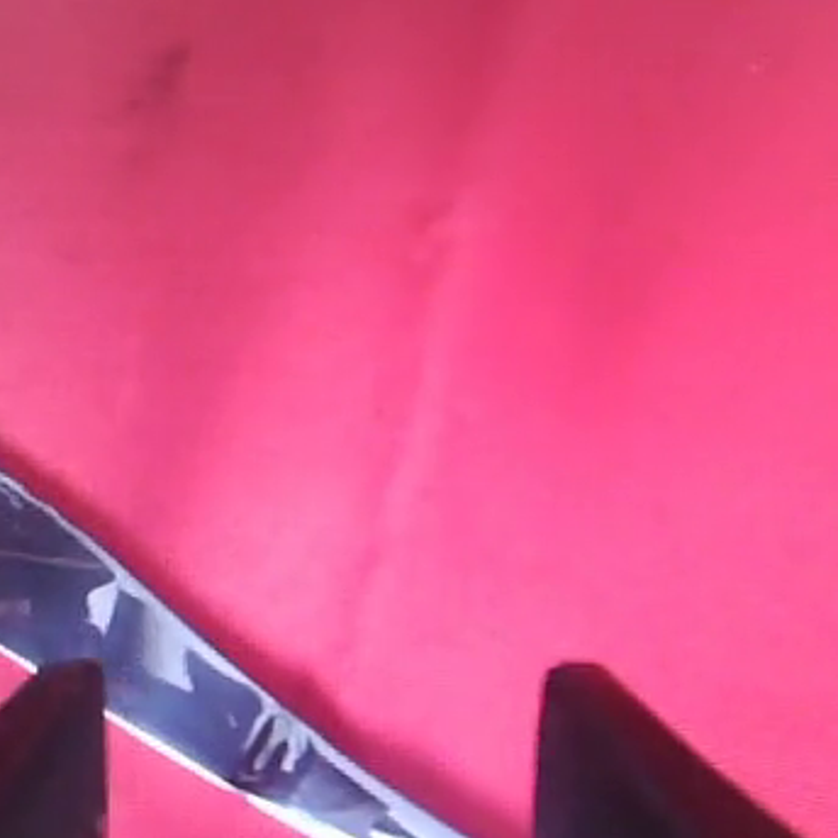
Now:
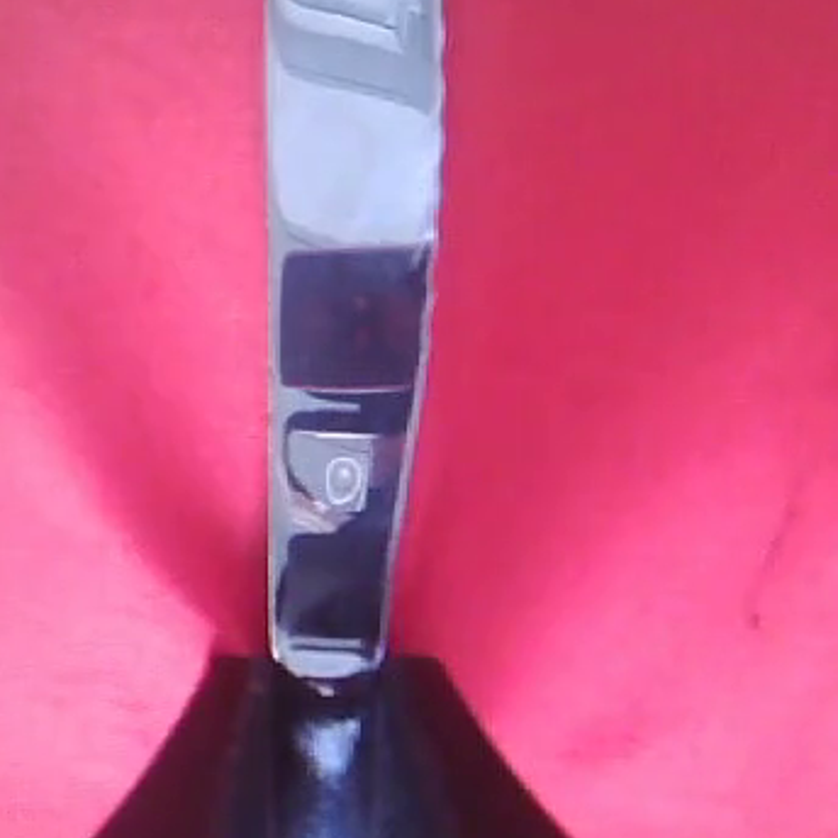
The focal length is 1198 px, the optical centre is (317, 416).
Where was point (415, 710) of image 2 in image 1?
on the gripper
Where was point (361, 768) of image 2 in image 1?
on the gripper
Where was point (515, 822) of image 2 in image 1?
on the gripper
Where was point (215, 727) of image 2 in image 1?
on the gripper
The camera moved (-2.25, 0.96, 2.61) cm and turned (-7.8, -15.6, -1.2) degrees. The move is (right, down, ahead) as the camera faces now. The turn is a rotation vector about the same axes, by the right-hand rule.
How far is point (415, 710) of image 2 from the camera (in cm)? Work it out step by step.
Match in image 1: it moves with the camera, so can't triangulate
Depth ≈ 10.2 cm
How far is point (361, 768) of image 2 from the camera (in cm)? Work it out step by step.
Match in image 1: it moves with the camera, so can't triangulate
Depth ≈ 9.3 cm
